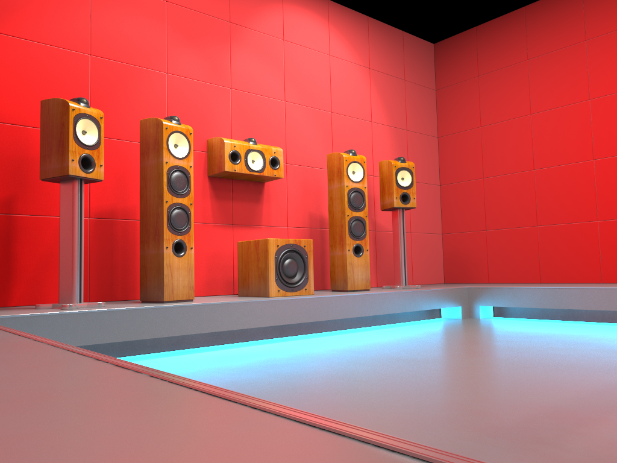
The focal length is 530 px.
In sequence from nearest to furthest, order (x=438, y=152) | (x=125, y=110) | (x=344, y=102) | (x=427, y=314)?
(x=125, y=110)
(x=427, y=314)
(x=344, y=102)
(x=438, y=152)

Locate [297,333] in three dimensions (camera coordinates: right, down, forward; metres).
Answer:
(-0.07, 0.64, 3.38)

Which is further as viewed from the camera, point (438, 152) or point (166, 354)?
point (438, 152)

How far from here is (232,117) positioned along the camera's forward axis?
390 cm

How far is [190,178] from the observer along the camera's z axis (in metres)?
3.04

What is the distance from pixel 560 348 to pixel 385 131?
2891mm

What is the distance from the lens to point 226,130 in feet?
12.6

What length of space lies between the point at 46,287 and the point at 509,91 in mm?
4168

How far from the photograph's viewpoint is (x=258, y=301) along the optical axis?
9.74ft

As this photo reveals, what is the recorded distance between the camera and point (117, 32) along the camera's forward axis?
338 cm

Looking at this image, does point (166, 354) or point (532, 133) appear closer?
point (166, 354)

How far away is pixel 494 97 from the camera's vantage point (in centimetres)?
504

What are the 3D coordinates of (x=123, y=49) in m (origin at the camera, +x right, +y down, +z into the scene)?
(-1.17, -1.16, 3.40)

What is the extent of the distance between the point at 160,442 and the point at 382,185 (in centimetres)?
402

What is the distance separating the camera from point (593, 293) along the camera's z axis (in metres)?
3.56

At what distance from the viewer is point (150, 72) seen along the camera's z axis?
351 cm

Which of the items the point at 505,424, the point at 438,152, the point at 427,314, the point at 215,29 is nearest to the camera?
the point at 505,424

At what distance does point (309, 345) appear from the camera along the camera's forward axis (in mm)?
2921

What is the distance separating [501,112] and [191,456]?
201 inches

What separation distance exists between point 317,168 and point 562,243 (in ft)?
7.11

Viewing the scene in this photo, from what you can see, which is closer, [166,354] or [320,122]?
[166,354]

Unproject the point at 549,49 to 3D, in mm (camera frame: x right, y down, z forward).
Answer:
(2099, -1580, 4649)

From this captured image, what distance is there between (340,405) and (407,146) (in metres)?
3.94
